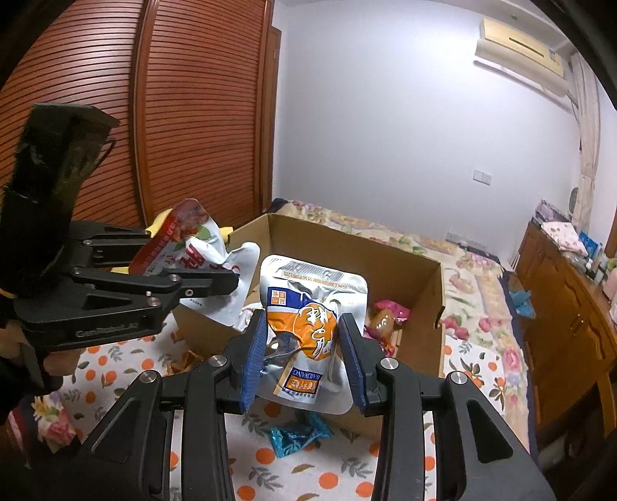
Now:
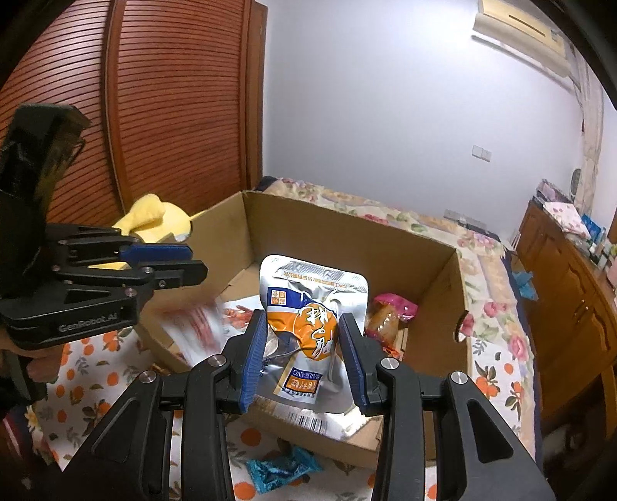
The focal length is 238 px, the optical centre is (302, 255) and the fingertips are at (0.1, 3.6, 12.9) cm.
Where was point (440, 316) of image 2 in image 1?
[426, 314]
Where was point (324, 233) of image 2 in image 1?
[334, 249]
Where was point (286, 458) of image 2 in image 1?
[303, 424]
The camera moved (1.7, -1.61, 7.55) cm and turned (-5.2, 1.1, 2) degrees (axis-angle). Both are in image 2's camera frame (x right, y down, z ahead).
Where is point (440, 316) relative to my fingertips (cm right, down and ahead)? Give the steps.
Match in image 1: (426, 314)
Lens distortion: significant, but it mostly cancels in the depth
Without the rotation = (426, 314) rotated by (5.2, -1.1, -2) degrees = (420, 287)
Disparity in y = 287 - 316 = -29 px
Pixels from centre = 287 - 255 = 32 px
Depth = (focal length * move down - pixels from centre * move ahead) / disparity = (238 * (-1.61) - 32 * 7.55) / (-29) = (-383.18 - 241.6) / (-29) = -624.78 / (-29) = 21.5 cm
Right of the camera ≈ 14.6 cm
Down from the camera ≈ 6.5 cm
From the fingertips = (right, down, depth) - fingertips = (14.6, 6.5, 21.5) - (0.1, 3.6, 12.9) = (14.5, 2.9, 8.6) cm
Between the fingers? no
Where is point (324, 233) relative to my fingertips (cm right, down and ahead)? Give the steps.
Match in image 1: (334, 249)
Lens distortion: small
Without the rotation = (334, 249) rotated by (5.2, -1.1, -2) degrees = (329, 226)
Disparity in y = 226 - 233 = -7 px, too small to triangulate
Depth by eye ≈ 31.3 cm
Right of the camera = (x - centre x) * depth / focal length = (324 - 302) * 31.3 / 238 = 2.9 cm
Down from the camera = (y - centre y) * depth / focal length = (233 - 255) * 31.3 / 238 = -2.9 cm
From the fingertips = (right, down, depth) - fingertips = (2.9, -2.9, 31.3) - (0.1, 3.6, 12.9) = (2.8, -6.5, 18.4) cm
Between the fingers? no
